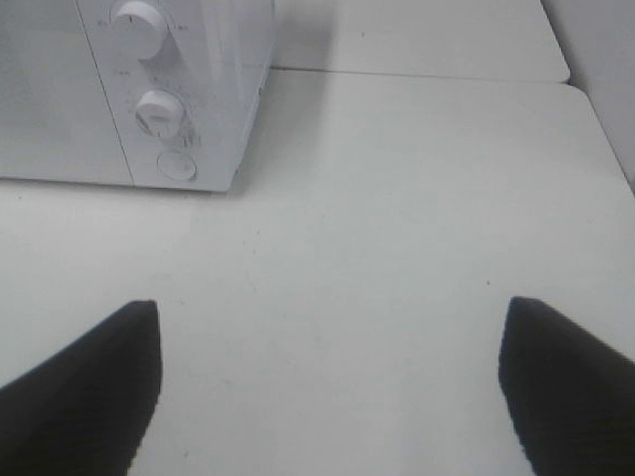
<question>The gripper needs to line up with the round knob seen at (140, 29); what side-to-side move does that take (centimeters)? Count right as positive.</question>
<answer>-13.0</answer>
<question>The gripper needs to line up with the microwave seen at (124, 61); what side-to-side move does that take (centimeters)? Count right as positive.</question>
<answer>-15.5</answer>
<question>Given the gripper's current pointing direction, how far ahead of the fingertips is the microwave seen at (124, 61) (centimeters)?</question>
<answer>34.5</answer>
